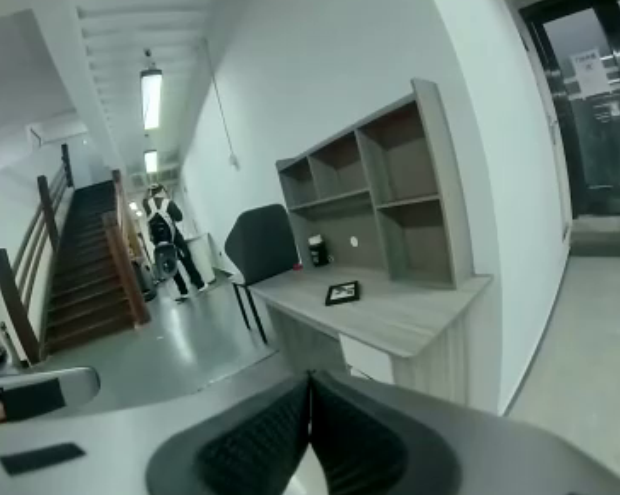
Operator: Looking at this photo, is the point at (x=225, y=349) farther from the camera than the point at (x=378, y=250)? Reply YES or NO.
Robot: YES
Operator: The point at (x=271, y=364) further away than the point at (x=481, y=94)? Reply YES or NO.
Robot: YES
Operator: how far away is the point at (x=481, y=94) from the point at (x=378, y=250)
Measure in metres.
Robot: 0.700 m
